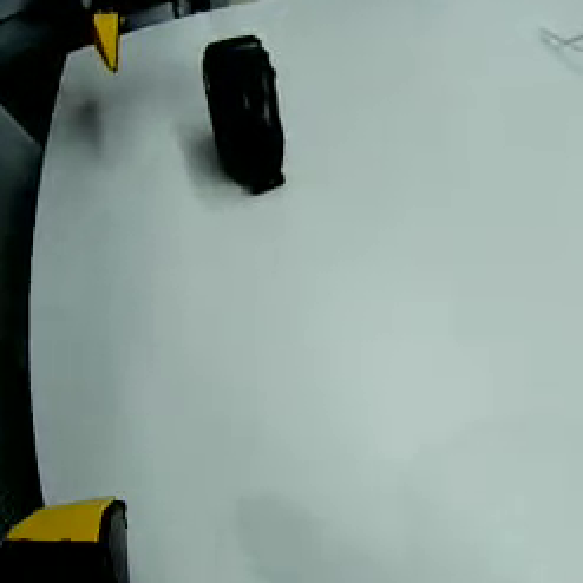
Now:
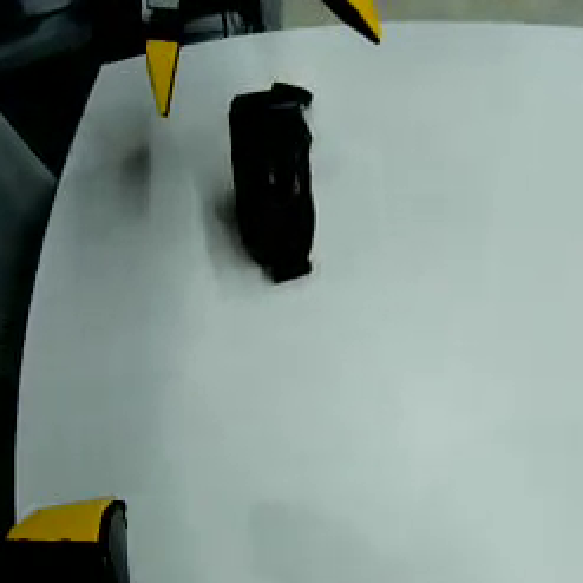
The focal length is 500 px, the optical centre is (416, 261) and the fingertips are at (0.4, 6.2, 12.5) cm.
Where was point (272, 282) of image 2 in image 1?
[250, 194]
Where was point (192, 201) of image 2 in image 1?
[171, 142]
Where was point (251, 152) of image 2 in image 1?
[224, 89]
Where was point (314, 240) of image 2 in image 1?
[284, 160]
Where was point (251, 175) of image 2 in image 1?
[226, 107]
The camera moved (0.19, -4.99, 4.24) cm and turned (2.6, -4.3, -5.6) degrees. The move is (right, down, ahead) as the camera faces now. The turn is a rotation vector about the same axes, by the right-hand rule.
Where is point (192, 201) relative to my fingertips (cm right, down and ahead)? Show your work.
In image 1: (171, 142)
Lens distortion: too large to triangulate
Depth: about 31.1 cm
Right of the camera: about -15.1 cm
Down from the camera: about -4.1 cm
From the fingertips = (right, down, depth) - fingertips = (-15.1, -4.1, 31.1) - (0.4, 6.2, 12.5) = (-15.5, -10.3, 18.6) cm
Is that point where the fingertips would close? no
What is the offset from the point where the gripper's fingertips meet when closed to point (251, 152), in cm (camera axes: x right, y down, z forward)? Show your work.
In image 1: (224, 89)
Lens distortion: too large to triangulate
Depth: about 27.2 cm
Right of the camera: about -9.5 cm
Down from the camera: about -6.3 cm
From the fingertips = (right, down, depth) - fingertips = (-9.5, -6.3, 27.2) - (0.4, 6.2, 12.5) = (-9.9, -12.5, 14.7) cm
Is that point where the fingertips would close? no
